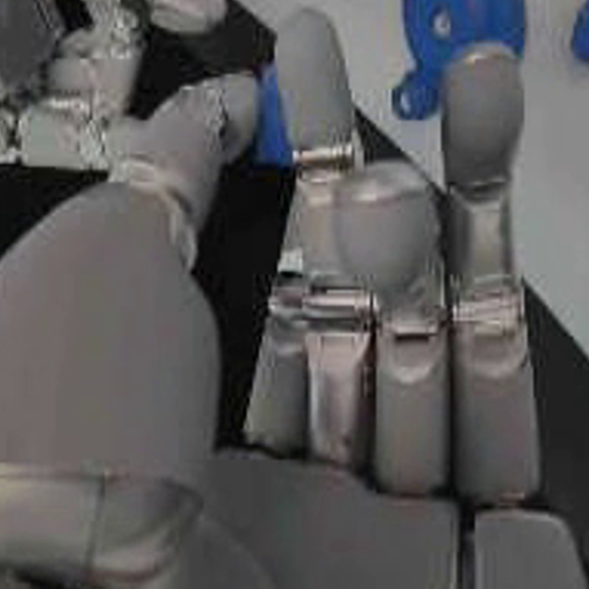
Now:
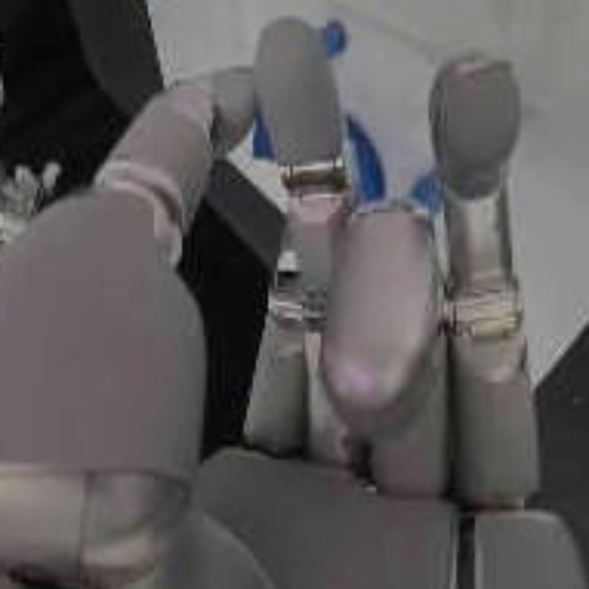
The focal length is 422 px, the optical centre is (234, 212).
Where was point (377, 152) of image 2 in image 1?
out of view
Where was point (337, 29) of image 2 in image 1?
out of view
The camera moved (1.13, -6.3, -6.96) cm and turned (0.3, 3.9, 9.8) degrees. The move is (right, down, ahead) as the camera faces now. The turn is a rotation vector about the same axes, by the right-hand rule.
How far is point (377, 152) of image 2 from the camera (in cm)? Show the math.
Same point in image 1: out of view, so can't triangulate
Estimated depth ~ 20.8 cm
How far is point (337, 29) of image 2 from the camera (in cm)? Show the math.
Same point in image 1: out of view, so can't triangulate
Estimated depth ~ 18.7 cm
